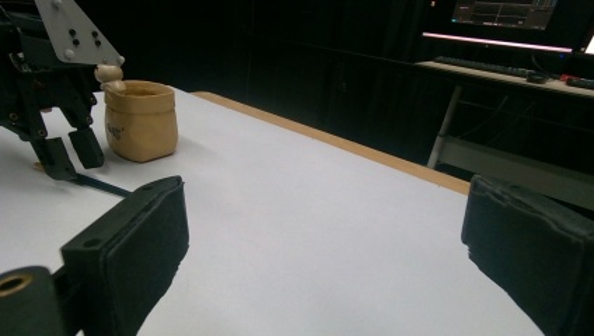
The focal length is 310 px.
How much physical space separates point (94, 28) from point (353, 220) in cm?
29.7

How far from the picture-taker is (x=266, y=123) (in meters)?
0.538

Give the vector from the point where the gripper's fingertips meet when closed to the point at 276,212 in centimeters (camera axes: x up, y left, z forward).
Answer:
(-3.6, 2.8, 18.4)

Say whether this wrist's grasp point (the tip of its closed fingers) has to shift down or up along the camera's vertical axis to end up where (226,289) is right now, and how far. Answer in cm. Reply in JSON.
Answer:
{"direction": "down", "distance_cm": 7.6}

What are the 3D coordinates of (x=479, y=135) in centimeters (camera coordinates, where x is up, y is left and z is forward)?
(19.8, -110.3, 182.1)

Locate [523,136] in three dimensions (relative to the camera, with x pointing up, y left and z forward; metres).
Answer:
(0.176, -1.271, 1.693)

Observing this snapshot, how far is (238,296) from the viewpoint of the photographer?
20.3 centimetres

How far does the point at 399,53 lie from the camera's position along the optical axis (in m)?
1.885

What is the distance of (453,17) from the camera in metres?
1.445

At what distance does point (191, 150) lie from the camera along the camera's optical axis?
399mm

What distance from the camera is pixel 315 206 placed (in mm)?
314

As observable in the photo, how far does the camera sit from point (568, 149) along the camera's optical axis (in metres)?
1.590

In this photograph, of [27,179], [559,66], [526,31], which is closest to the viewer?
[27,179]

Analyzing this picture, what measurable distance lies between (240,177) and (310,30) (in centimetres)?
132.6

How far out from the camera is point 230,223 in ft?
0.890

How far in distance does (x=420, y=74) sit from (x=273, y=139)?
82.3 cm

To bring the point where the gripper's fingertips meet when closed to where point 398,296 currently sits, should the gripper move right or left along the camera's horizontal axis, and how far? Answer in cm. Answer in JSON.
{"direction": "right", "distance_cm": 6.6}

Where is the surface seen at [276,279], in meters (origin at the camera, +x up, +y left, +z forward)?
(-0.081, 0.014, 0.221)

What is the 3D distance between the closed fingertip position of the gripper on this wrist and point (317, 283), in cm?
13.4

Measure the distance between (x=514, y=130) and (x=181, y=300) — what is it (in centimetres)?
202.4

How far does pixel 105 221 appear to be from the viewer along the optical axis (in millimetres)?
63

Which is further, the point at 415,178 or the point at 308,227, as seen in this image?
the point at 415,178

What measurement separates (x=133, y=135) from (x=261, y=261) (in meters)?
0.211

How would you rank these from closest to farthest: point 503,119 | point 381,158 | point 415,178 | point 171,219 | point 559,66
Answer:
point 171,219 < point 415,178 < point 381,158 < point 559,66 < point 503,119

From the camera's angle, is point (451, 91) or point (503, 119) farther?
point (451, 91)

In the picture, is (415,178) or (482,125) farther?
(482,125)

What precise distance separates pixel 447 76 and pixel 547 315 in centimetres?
112.1
